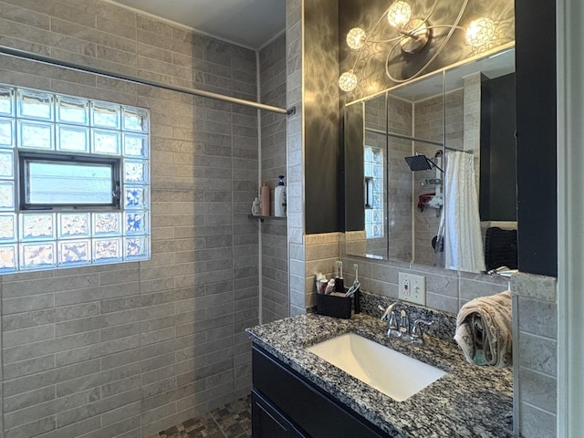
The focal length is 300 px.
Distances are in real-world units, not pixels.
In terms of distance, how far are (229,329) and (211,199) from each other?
983mm

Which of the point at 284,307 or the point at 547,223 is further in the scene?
the point at 284,307

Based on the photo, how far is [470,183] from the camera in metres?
1.17

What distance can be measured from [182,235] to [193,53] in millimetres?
1264

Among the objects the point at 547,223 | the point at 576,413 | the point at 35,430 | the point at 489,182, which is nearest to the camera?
the point at 576,413

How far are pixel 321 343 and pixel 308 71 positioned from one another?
1339 mm

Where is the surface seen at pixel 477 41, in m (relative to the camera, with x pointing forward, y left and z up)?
(1.13, -0.70, 0.67)

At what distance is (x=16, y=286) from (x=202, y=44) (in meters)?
1.86

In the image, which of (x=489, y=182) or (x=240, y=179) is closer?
(x=489, y=182)

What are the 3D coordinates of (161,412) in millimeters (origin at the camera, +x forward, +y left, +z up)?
(1997, 859, -1281)

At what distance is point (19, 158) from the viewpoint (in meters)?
1.63

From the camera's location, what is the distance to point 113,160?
189 cm

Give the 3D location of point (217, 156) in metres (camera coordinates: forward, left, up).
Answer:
(2.21, 0.54, 0.46)

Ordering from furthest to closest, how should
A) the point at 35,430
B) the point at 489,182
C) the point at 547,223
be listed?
the point at 35,430
the point at 489,182
the point at 547,223

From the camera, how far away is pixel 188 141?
2.09 m

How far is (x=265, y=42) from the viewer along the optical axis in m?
2.26

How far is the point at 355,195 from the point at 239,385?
1728mm

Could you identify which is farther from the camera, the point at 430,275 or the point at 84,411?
the point at 84,411

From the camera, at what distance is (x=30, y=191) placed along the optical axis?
1.66m

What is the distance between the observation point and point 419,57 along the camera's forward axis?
1.33m

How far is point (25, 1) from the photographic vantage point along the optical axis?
159cm

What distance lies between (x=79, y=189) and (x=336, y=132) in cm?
154

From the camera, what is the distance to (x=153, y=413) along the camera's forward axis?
197cm
